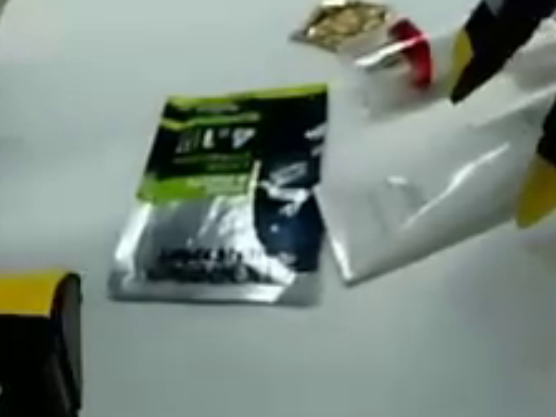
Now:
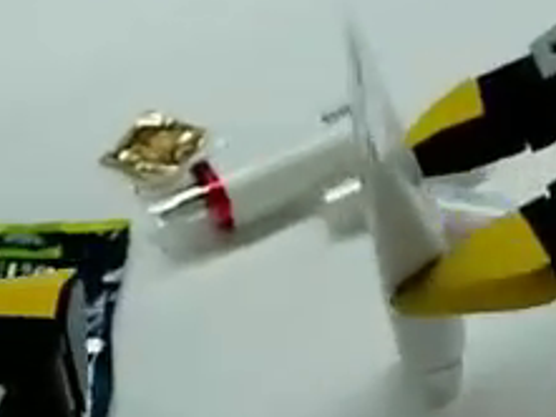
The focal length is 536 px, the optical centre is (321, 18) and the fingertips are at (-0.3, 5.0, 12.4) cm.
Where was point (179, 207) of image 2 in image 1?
[383, 61]
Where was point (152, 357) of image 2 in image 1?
[357, 202]
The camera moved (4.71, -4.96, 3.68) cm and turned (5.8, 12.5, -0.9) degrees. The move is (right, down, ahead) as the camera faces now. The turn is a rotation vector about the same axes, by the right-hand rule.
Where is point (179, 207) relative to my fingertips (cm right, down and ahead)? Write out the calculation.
In image 1: (383, 61)
Lens distortion: too large to triangulate
Estimated depth ≈ 28.7 cm
Right of the camera ≈ -8.1 cm
Down from the camera ≈ 10.9 cm
From the fingertips = (right, down, depth) − fingertips = (-8.1, 10.9, 28.7) − (-0.3, 5.0, 12.4) = (-7.8, 5.9, 16.3) cm
Between the fingers? no
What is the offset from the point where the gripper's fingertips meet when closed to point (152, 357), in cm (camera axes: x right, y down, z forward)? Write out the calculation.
In image 1: (357, 202)
Lens distortion: too large to triangulate
Estimated depth ≈ 22.9 cm
Right of the camera ≈ -8.9 cm
Down from the camera ≈ 17.8 cm
From the fingertips = (right, down, depth) − fingertips = (-8.9, 17.8, 22.9) − (-0.3, 5.0, 12.4) = (-8.6, 12.8, 10.5) cm
Between the fingers? no
